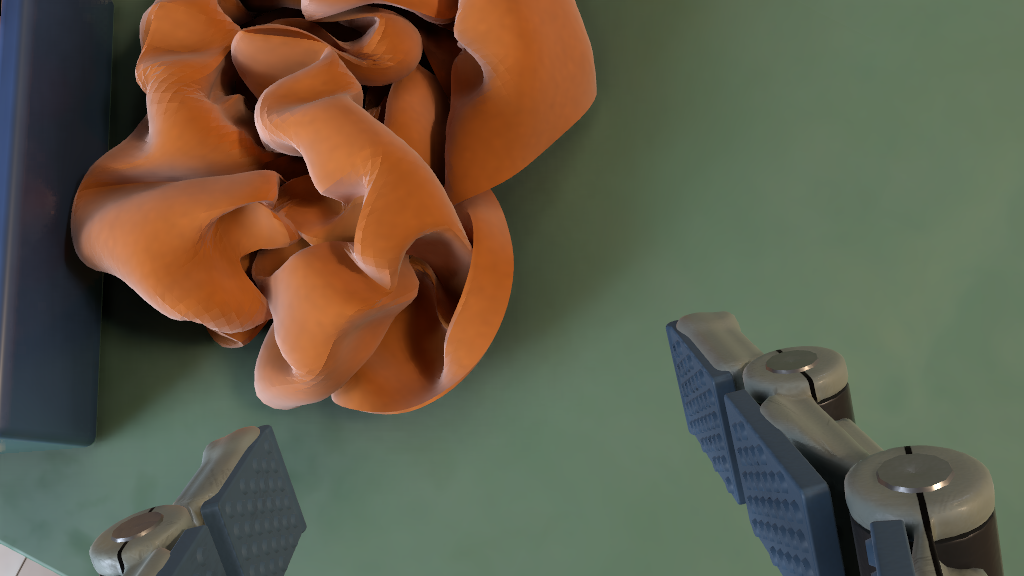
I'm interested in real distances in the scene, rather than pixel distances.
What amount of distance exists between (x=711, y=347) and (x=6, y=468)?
300 mm

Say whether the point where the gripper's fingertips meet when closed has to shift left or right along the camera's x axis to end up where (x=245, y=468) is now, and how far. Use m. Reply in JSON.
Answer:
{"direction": "left", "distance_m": 0.043}

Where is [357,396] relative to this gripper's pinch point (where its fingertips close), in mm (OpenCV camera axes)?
(-49, 6, 151)

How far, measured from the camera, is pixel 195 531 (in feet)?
0.467

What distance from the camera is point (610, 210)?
346mm

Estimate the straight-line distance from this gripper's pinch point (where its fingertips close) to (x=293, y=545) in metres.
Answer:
0.043

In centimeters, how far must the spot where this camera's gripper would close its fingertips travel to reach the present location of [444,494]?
16.7

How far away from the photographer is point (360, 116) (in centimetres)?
29.2

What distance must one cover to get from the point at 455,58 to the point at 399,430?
0.485 ft

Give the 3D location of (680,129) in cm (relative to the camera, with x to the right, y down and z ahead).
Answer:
(6.6, -6.2, 35.1)

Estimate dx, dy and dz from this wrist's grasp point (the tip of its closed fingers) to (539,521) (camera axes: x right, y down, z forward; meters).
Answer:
(0.015, 0.051, 0.155)

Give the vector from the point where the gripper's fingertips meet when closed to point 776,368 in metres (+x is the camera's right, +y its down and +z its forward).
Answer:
(0.047, -0.020, -0.026)

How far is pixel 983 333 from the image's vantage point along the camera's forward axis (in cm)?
32.3

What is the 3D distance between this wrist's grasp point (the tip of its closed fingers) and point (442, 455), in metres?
0.167

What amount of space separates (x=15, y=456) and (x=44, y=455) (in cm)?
1.2

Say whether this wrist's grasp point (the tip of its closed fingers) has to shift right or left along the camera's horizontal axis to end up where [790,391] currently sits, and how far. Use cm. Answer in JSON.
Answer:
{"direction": "right", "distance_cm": 4.8}

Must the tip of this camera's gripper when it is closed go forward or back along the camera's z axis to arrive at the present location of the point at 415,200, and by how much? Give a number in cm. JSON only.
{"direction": "forward", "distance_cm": 12.2}

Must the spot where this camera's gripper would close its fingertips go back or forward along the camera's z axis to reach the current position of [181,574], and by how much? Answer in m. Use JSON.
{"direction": "back", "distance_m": 0.035}

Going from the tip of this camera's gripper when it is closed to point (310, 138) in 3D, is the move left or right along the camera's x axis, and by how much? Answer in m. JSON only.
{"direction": "left", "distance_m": 0.060}

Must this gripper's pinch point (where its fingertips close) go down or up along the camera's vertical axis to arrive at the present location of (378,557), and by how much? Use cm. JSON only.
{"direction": "down", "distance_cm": 6.4}
